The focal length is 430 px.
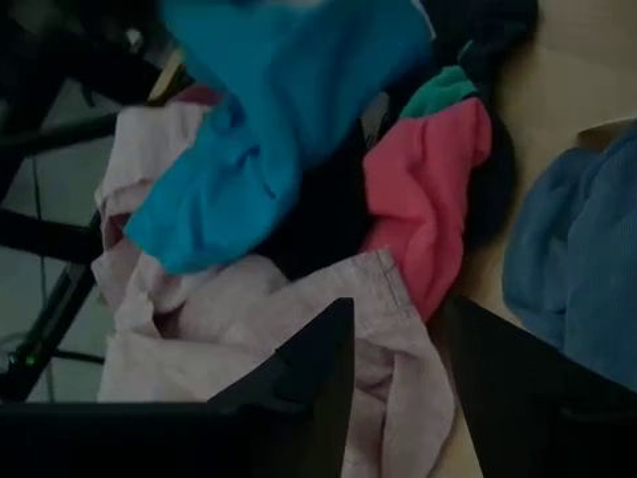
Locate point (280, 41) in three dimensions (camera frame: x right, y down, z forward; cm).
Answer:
(-1.9, -10.0, 22.1)

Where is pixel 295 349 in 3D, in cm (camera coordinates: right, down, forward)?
(-0.4, 1.9, 7.6)

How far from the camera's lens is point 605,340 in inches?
5.98

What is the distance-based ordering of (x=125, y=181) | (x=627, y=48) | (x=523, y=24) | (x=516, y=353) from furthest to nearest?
(x=125, y=181)
(x=523, y=24)
(x=627, y=48)
(x=516, y=353)

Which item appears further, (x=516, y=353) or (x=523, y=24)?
(x=523, y=24)

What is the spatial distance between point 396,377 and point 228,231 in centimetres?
12.3

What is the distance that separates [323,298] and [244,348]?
0.191ft

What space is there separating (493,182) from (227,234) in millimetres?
151

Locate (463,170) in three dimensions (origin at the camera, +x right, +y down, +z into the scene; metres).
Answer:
(0.075, -0.035, 0.216)

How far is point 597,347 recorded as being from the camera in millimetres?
154

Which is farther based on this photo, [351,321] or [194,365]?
[194,365]

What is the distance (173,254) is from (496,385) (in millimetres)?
232

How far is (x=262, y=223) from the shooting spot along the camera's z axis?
242 millimetres

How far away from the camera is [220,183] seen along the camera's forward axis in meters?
0.249

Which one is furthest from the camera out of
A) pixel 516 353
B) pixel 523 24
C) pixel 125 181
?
pixel 125 181

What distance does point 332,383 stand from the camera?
0.071 metres

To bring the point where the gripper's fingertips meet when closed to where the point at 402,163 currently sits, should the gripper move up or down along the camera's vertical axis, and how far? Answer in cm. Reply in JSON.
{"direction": "up", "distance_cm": 5.8}

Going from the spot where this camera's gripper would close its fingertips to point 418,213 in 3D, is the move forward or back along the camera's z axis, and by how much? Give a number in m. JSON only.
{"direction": "forward", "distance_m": 0.106}

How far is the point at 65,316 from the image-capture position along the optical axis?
0.635 meters

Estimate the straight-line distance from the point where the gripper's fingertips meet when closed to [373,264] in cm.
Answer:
10.0

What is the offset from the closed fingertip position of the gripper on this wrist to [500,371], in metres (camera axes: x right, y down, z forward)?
(0.010, 0.004, -0.037)

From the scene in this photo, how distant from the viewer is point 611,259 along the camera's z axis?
0.151 m

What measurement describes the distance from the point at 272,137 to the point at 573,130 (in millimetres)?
160

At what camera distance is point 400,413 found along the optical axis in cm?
21.9

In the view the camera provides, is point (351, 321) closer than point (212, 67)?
Yes

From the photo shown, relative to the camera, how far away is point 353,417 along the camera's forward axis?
213mm

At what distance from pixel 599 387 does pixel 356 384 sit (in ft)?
0.594
